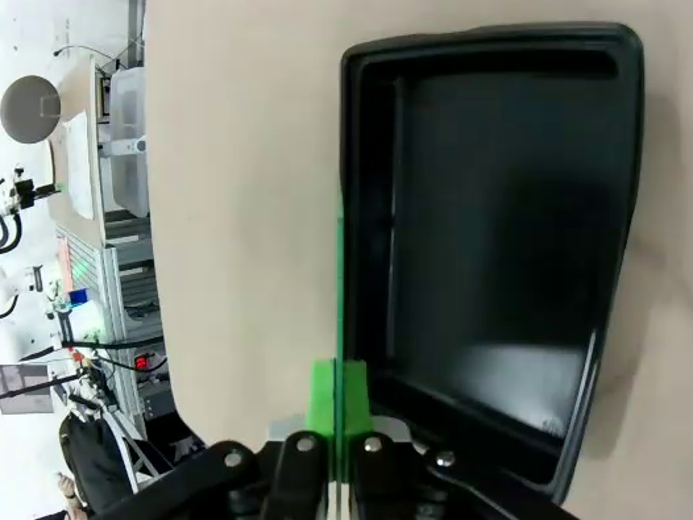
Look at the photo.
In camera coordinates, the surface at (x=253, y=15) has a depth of 31.2 cm.
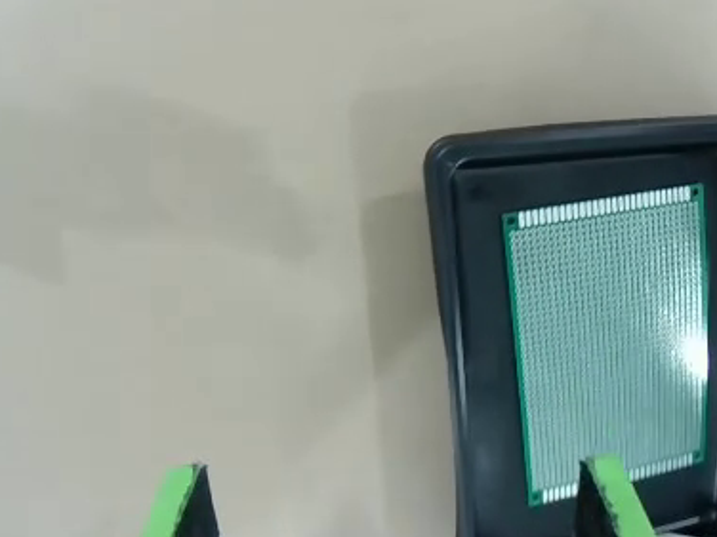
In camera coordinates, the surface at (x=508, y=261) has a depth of 24.0 cm.
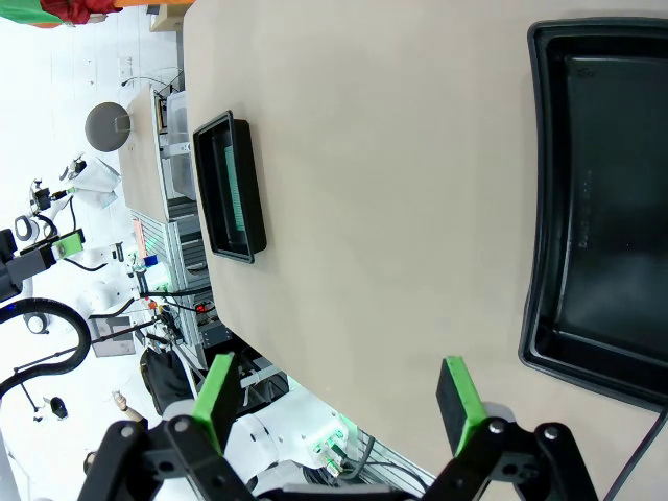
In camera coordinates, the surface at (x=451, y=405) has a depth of 11.4 cm.
